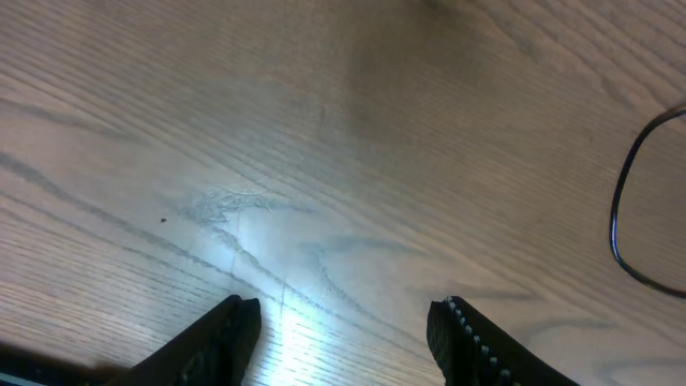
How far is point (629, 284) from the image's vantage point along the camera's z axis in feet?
1.047

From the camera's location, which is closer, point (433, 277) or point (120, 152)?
point (120, 152)

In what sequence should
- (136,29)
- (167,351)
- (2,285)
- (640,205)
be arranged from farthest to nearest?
(640,205) > (2,285) > (136,29) > (167,351)

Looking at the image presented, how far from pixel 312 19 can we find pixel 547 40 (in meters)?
0.187

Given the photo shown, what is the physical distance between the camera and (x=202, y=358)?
0.069 metres

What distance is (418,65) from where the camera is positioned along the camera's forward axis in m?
0.272

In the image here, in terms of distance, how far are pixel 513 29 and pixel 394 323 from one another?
26.2cm

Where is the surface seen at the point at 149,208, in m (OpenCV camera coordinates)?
(-0.155, 0.012, 0.274)

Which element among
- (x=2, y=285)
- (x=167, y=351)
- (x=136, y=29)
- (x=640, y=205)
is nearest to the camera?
(x=167, y=351)

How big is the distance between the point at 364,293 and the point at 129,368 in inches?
8.33

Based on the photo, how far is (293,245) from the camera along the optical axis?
0.287m

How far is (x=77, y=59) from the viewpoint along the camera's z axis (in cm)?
25.2

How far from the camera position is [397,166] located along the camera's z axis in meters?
0.284

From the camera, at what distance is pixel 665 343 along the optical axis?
0.333 m

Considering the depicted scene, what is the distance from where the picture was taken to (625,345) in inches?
12.97

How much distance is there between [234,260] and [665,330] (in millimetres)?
407

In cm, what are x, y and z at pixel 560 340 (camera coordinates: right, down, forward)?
(20.1, 13.8, 32.3)

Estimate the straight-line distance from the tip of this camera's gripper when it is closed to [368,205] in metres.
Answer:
0.194

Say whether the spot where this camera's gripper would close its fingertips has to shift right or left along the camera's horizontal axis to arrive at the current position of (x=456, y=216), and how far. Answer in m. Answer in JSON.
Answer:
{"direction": "right", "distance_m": 0.094}

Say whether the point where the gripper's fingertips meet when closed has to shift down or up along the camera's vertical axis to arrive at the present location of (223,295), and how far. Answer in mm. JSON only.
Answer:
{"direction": "down", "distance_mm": 51}

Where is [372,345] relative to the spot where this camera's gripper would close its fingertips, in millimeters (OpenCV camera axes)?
(25, 102, 213)

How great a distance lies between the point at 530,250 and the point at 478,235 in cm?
5.1

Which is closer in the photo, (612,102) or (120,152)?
(120,152)

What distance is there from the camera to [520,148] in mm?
289

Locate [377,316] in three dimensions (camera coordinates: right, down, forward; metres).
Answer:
(0.028, 0.108, 0.304)

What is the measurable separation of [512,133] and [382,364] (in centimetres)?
23.0
